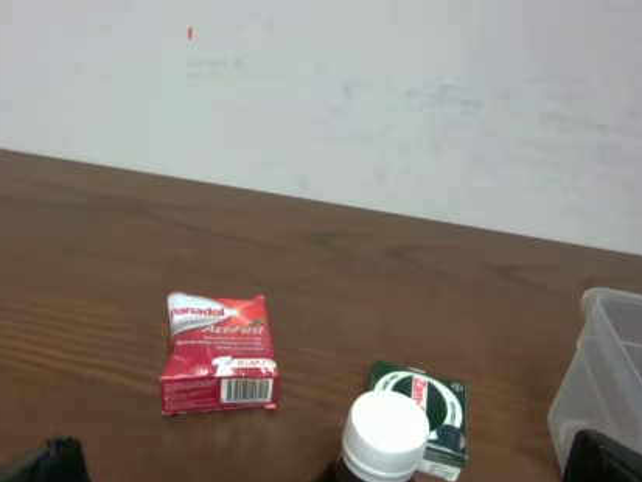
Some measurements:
- Poking the green Zam-Buk box seen at (437, 394) so it moves toward the image's vertical centre line: right or left side?
- Right.
- Pushed sideways the long way to the frame's border, which border does the green Zam-Buk box seen at (437, 394) hit, right or left?
- Left.
